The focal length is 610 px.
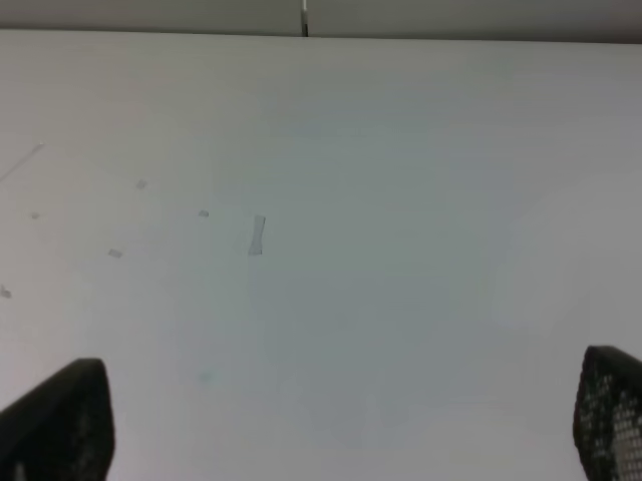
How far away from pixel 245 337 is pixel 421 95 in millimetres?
316

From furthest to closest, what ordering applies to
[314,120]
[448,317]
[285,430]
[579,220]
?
[314,120] > [579,220] > [448,317] > [285,430]

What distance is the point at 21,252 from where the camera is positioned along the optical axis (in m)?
0.472

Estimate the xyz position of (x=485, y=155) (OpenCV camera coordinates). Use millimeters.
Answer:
(143, -75, 542)

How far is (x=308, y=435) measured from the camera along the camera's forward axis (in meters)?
0.378

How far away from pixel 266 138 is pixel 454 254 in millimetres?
205

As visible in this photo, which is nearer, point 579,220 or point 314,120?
point 579,220

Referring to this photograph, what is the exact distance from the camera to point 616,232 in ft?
1.588

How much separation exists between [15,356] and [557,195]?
427 mm

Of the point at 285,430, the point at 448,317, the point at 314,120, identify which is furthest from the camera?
the point at 314,120

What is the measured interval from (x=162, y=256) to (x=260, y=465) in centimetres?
17.7

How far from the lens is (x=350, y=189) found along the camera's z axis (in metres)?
0.516

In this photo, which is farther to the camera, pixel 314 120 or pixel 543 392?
pixel 314 120

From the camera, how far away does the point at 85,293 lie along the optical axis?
0.441 metres

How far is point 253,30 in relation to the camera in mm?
667

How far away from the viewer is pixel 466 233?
1.583 feet

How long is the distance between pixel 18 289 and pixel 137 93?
0.807ft

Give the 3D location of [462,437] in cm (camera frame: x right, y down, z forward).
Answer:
(8.5, 12.0, 37.6)

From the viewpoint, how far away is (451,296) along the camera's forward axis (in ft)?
1.455

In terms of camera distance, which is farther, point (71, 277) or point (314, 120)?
point (314, 120)

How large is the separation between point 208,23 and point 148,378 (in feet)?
1.365

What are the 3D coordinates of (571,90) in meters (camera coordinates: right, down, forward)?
(0.243, -0.147, 0.603)

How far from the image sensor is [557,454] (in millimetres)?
369
